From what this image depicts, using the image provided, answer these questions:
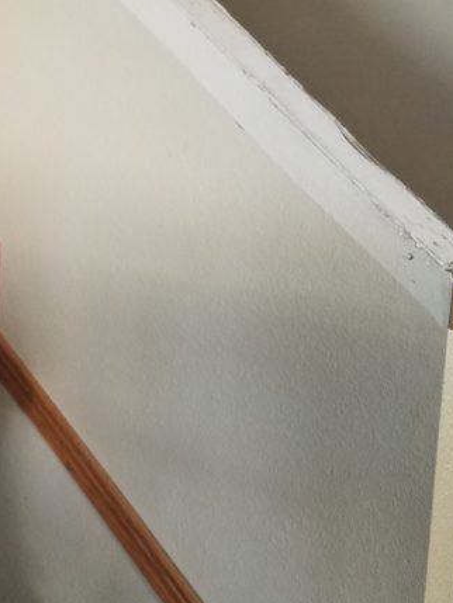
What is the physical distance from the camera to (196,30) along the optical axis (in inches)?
55.4

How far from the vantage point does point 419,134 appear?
2.65 meters

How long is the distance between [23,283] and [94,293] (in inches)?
5.2

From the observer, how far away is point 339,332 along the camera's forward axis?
1.41 m

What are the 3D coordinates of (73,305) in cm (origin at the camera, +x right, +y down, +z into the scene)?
(-22, 1, 163)

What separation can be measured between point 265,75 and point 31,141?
0.39m

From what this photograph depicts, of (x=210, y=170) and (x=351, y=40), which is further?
(x=351, y=40)

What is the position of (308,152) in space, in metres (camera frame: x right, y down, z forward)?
(0.10, -0.18, 1.36)

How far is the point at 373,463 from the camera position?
1424 millimetres

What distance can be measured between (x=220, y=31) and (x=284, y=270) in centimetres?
32

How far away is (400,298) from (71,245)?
1.66 feet

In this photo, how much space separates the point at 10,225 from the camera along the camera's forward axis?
165cm

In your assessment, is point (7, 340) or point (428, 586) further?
point (7, 340)

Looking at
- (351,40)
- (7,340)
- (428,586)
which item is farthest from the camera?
(351,40)

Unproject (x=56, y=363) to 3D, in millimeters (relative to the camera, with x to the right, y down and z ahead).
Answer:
(-253, 92, 1661)

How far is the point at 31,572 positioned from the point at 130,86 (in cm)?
79

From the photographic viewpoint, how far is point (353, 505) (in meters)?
1.45

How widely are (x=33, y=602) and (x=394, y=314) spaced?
803 mm

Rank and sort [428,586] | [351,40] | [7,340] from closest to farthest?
[428,586] < [7,340] < [351,40]

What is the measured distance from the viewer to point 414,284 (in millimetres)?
1336

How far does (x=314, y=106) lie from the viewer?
139 cm

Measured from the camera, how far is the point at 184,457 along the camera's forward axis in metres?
1.58

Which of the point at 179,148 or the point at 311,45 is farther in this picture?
the point at 311,45
